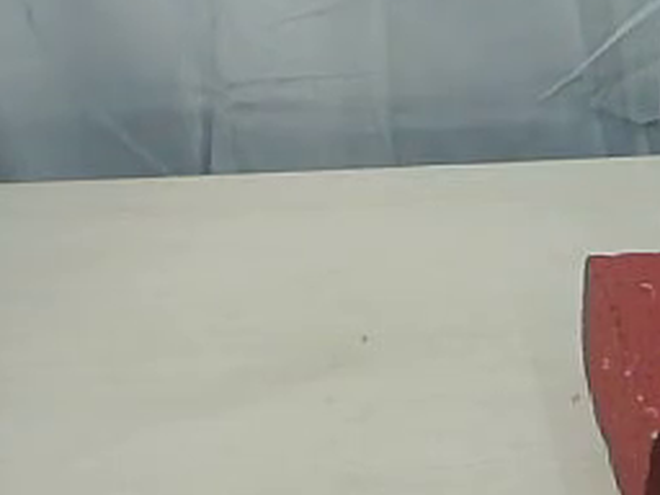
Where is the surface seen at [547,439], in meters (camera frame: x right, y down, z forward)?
(0.080, 0.071, 0.467)

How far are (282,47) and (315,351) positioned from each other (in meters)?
0.266

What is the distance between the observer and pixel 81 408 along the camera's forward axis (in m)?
0.499

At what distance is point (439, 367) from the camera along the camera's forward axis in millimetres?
514

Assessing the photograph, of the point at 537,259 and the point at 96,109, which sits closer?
the point at 537,259

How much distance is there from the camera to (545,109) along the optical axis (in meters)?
0.759

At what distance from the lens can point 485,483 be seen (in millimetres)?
445

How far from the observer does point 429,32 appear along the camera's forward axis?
2.420ft

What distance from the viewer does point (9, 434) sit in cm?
48.7

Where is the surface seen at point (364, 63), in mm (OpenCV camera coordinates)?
(20, -108, 747)

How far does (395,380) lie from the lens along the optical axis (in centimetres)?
50.8

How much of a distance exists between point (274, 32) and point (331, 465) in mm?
348

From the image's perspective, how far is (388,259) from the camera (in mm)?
603

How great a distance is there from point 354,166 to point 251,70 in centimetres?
8.6

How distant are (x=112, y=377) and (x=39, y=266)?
0.117 meters

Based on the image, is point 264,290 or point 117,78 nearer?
point 264,290

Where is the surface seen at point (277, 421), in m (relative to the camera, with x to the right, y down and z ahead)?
(-0.020, 0.067, 0.486)

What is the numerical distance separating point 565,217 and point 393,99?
16.2 cm

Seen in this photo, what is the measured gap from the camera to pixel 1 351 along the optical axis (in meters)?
0.544

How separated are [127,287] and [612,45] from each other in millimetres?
327

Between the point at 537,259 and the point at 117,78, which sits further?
the point at 117,78
